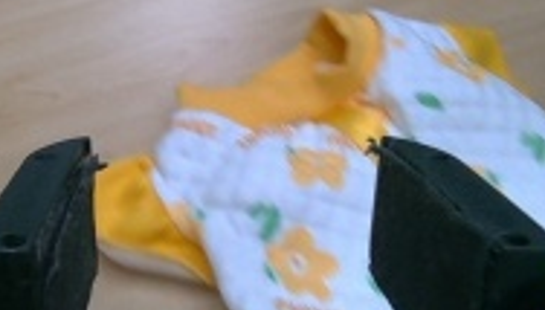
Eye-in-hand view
Operator: Which one is deeper in the image, the point at x=410, y=1 or the point at x=155, y=239?
Robot: point at x=410, y=1
Operator: Tell me which of the point at x=433, y=47 and the point at x=276, y=140 sits nearer to the lens.
Robot: point at x=276, y=140
Operator: So how far away from us is the point at x=410, y=44 in this picture in centimeters? Round it. Number only.
Robot: 31
Operator: What depth does the camera see the point at x=114, y=195 at in centimeters? Round it. Number only.
Robot: 25
Operator: How far does the camera sit from the point at x=360, y=128 in centimeters? Round it. Number only.
Robot: 29
